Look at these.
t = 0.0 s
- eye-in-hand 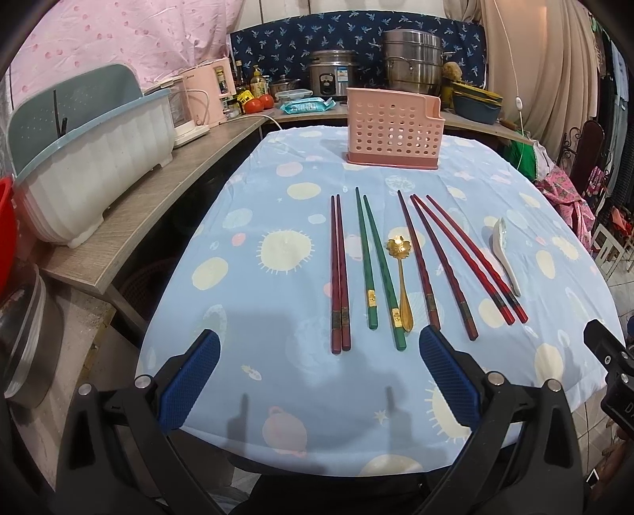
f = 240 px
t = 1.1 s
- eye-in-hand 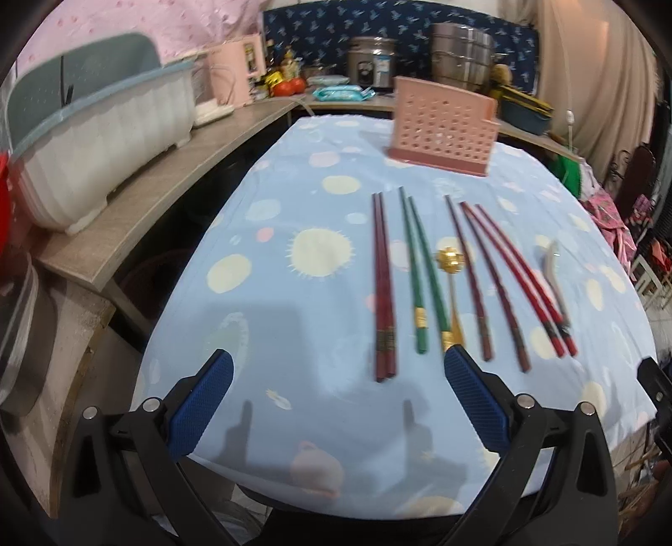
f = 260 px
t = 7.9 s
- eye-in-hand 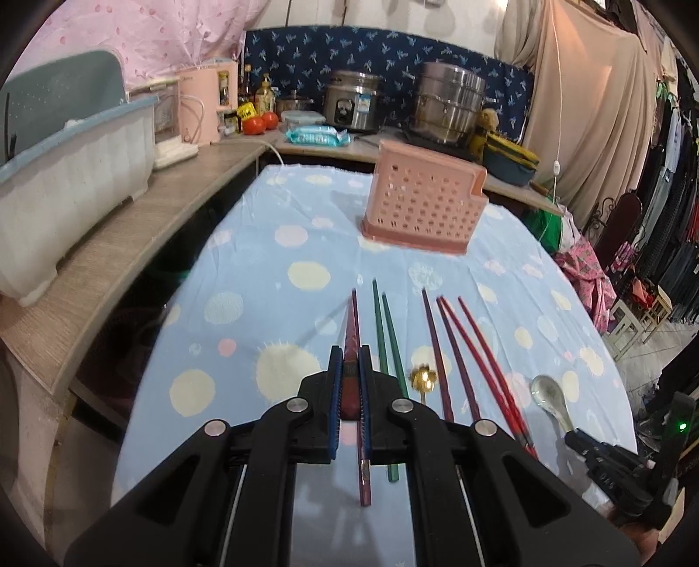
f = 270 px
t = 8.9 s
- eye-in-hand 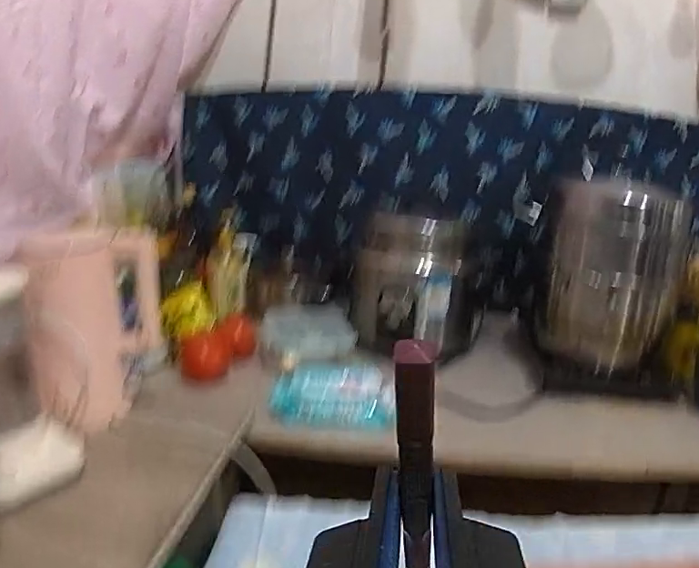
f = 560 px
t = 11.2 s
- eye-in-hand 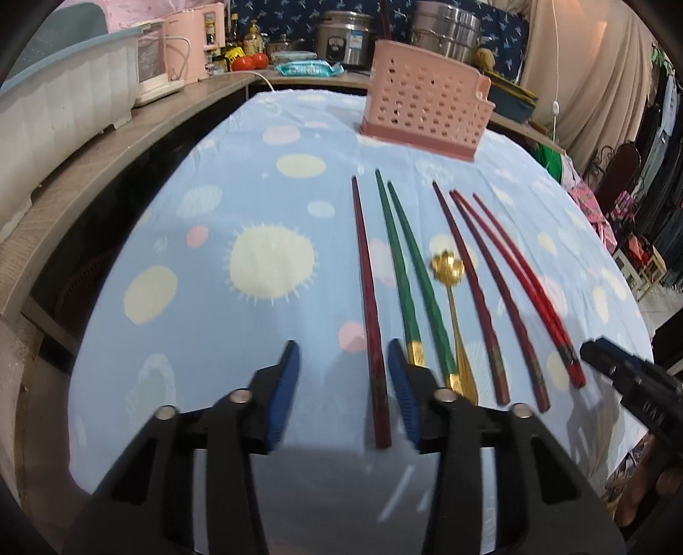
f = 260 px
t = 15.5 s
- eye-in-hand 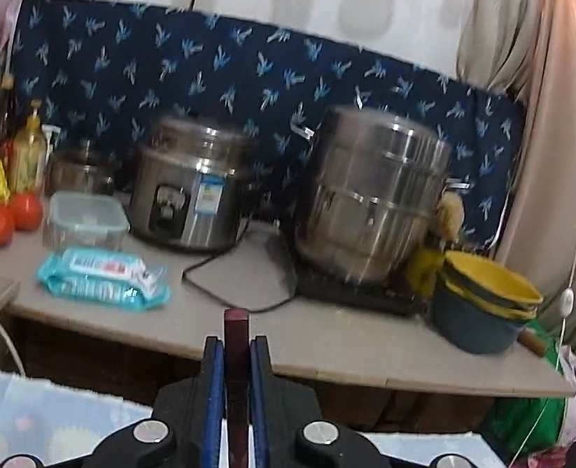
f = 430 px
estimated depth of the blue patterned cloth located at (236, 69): 1014 mm
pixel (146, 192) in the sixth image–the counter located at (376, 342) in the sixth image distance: 516 mm
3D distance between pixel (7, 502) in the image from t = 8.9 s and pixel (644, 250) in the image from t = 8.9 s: 969 mm
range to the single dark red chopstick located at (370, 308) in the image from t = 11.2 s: 165 mm
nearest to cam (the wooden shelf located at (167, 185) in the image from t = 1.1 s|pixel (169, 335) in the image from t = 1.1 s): pixel (169, 335) in the image from t = 1.1 s
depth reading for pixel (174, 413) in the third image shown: 180 mm
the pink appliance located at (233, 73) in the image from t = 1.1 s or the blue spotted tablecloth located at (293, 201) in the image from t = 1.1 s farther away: the pink appliance
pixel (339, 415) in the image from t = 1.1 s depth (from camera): 154 mm
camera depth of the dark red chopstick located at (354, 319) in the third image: 296 mm
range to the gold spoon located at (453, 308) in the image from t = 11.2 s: 173 mm
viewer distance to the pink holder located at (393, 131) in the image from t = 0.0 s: 380 mm
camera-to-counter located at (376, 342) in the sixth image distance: 731 mm
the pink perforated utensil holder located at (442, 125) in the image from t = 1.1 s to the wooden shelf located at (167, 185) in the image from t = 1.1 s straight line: 425 mm
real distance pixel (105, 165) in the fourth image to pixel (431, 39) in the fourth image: 798 mm
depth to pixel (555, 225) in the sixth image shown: 1068 mm
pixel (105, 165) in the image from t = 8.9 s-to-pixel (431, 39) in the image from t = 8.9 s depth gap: 182 mm
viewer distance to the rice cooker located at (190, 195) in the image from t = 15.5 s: 803 mm
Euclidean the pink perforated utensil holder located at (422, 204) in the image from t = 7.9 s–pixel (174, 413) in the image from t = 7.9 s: 398 mm
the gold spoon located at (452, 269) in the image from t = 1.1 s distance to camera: 239 mm
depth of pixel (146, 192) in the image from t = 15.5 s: 808 mm
